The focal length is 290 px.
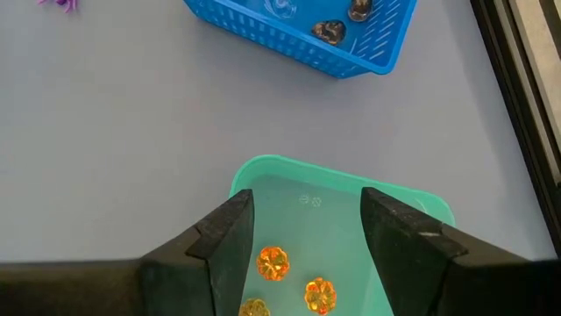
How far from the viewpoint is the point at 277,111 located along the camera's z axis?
217 mm

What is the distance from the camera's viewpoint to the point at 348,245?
21.5cm

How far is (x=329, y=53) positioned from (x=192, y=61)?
0.104 m

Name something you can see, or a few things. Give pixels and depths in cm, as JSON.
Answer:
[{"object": "blue basket", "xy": [264, 36], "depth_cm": 19.5}, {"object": "teal bin", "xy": [337, 219], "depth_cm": 21.6}]

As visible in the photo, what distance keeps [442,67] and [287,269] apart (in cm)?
20.6

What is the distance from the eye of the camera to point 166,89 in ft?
0.683

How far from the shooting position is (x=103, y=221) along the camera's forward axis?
0.196m

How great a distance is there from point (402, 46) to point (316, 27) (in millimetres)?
76

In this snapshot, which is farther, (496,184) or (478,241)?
(496,184)

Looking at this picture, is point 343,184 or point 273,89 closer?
point 343,184

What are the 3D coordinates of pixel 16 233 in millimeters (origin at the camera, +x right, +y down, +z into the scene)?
(-175, 49, 188)

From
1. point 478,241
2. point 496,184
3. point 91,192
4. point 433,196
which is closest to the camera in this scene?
point 478,241

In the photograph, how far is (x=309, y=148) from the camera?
0.218 meters

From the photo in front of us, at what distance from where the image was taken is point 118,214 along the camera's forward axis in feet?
0.647

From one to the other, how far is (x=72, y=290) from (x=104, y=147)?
19.2 cm

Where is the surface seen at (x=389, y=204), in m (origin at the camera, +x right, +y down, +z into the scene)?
(0.034, 0.014, 0.089)

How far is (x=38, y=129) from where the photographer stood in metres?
0.195

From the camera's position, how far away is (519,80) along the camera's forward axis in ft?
0.761
